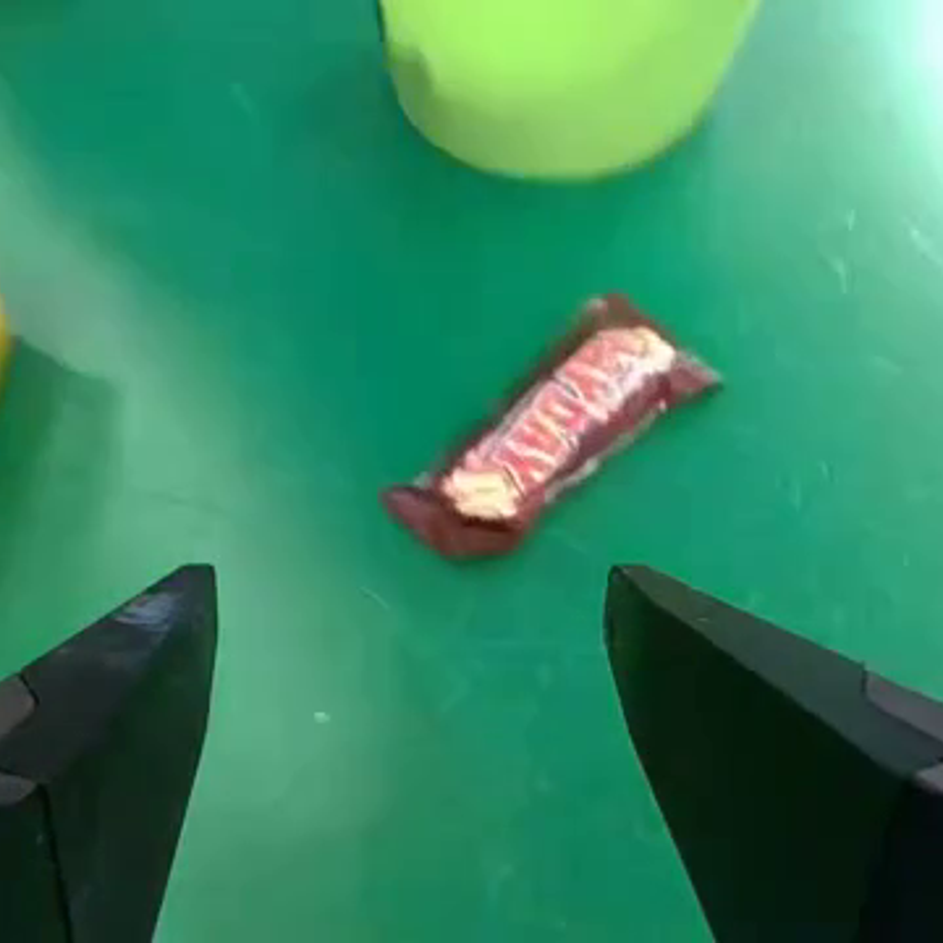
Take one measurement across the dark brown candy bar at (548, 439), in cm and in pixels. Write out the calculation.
Real size ≈ 9.2 cm
Opposite edges: (433, 546), (664, 333)
Size in pixels = √((664 − 433)² + (546 − 333)²) = 314 px
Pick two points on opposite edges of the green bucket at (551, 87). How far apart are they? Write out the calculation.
Real size ≈ 10.0 cm
Opposite edges: (396, 89), (713, 89)
Size in pixels = 713 − 396 = 317 px
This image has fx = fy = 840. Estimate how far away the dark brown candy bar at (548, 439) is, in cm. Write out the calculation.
Distance = focal length × real size ÷ size in pixels = 840 × 9.2 ÷ 314 = 24.6 cm
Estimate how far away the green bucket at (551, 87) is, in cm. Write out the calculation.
Distance = focal length × real size ÷ size in pixels = 840 × 10.0 ÷ 317 = 26.5 cm
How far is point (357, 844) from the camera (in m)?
0.201
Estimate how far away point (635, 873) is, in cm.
19.1
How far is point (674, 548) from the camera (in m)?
0.226
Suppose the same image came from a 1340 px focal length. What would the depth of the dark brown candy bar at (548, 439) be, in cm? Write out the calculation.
Distance = focal length × real size ÷ size in pixels = 1340 × 9.2 ÷ 314 = 39.3 cm
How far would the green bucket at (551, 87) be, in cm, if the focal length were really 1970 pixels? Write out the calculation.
Distance = focal length × real size ÷ size in pixels = 1970 × 10.0 ÷ 317 = 62.1 cm
